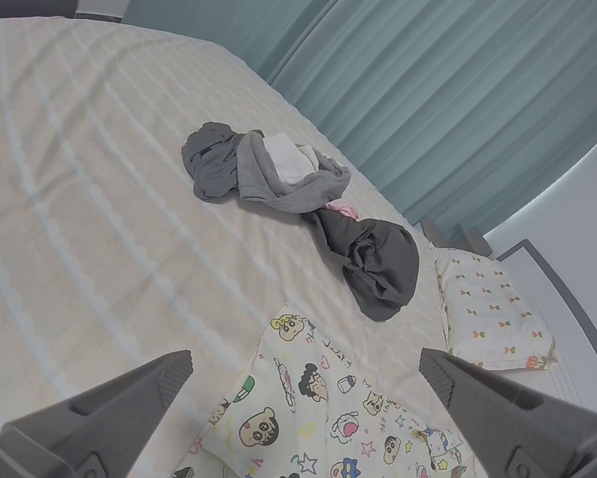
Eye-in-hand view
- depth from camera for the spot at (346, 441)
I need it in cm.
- Roughly 28.0 cm
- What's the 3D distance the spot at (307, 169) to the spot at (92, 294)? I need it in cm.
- Roughly 44.7 cm
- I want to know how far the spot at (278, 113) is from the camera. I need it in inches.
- Roughly 37.1 in
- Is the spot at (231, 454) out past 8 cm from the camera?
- Yes
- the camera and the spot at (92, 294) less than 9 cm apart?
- No
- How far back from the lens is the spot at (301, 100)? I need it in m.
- Roughly 1.345 m
